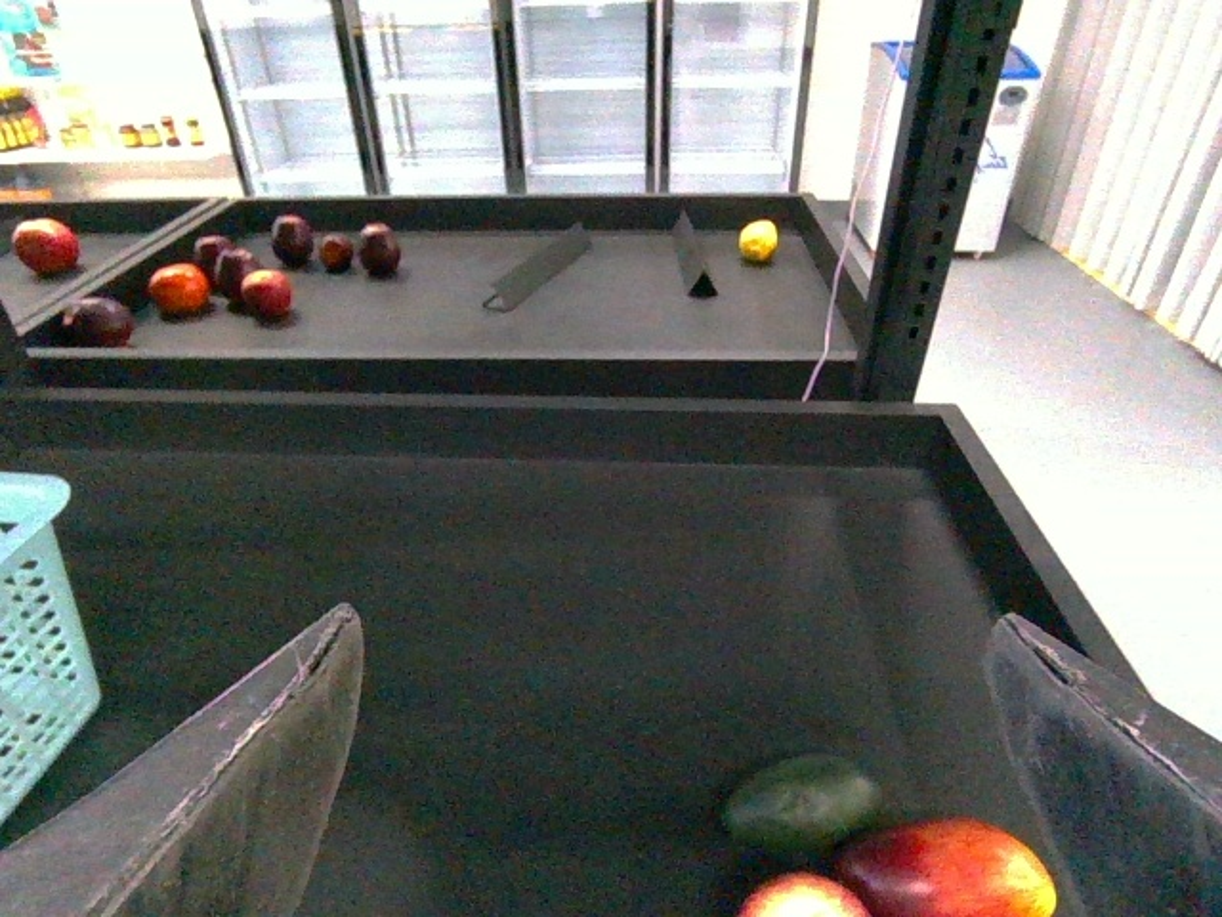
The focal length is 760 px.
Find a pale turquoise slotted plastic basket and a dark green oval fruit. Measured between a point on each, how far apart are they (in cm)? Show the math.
Pale turquoise slotted plastic basket: pixel (37, 631), depth ≈ 50.4 cm
Dark green oval fruit: pixel (800, 803), depth ≈ 46.9 cm
Gap in the image plane ≈ 51.1 cm
Depth gap = 50.4 − 46.9 = 3.5 cm
Straight-line distance = √(gap in the image plane² + depth gap²) = √(51.1² + 3.5²) = 51.2 cm
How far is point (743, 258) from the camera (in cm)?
142.0
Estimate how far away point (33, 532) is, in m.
0.481
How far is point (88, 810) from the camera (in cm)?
6.5
